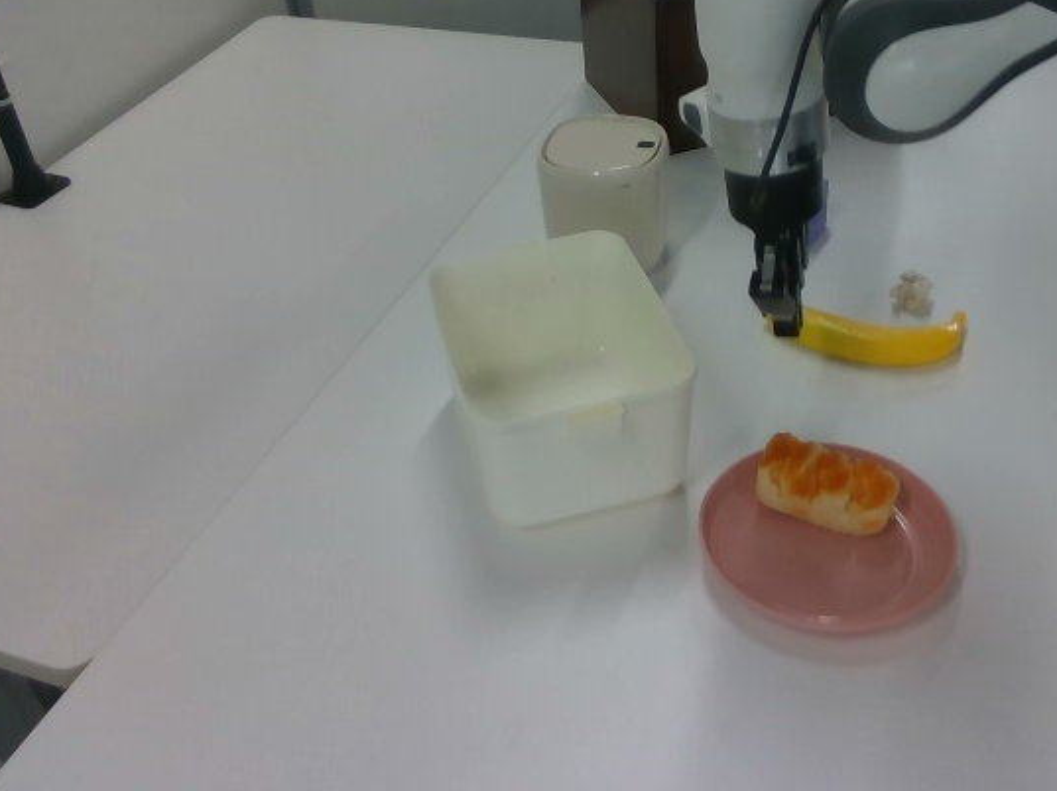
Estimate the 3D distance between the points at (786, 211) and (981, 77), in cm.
20.1
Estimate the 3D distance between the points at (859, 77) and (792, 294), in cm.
26.4
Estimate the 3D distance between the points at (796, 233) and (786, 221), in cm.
5.8
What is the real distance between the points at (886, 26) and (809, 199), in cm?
19.9
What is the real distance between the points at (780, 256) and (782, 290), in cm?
2.6
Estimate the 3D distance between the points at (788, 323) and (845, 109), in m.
0.265
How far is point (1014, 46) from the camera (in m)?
0.726
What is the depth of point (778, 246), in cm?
91.9
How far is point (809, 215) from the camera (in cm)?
91.0
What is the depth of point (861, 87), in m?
0.740
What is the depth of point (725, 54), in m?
0.824
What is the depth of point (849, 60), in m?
0.740
